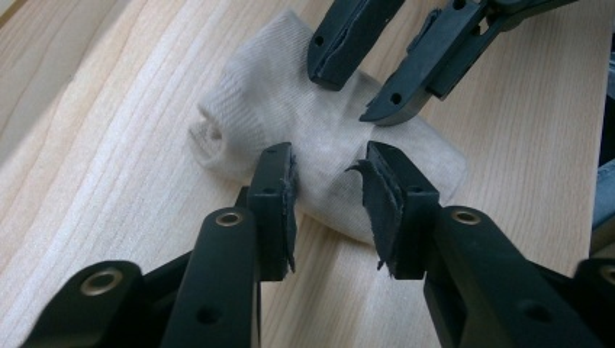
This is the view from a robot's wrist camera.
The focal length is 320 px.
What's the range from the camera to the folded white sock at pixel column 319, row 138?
93 mm from the camera.
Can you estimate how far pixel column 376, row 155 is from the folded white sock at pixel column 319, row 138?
It's about 19 mm.
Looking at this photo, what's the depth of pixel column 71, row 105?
Estimated at 133 mm.
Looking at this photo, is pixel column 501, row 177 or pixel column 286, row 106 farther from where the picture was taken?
Looks like pixel column 501, row 177.
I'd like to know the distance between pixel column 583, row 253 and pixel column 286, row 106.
About 140 mm.
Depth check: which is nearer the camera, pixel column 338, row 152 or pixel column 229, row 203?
Pixel column 338, row 152, by the look of it.
